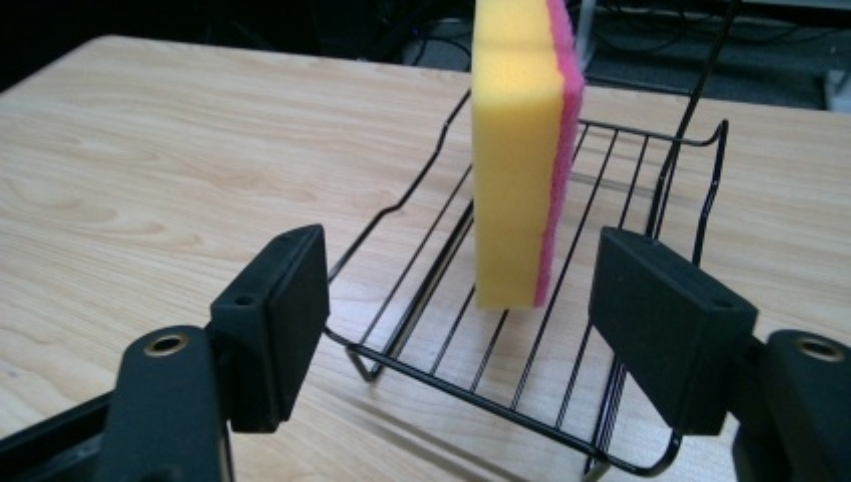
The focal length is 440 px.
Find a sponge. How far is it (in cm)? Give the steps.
Position in the image: (526, 75)
Edge pixels: (474, 154), (571, 154)
Size in the image = 571 - 474 = 97 px
True size ≈ 2.8 cm
Depth = focal length * true size / size in the image = 440 * 2.8 / 97 = 12.7 cm
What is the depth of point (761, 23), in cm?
157.1
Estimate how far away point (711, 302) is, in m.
0.070
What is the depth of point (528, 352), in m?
0.219
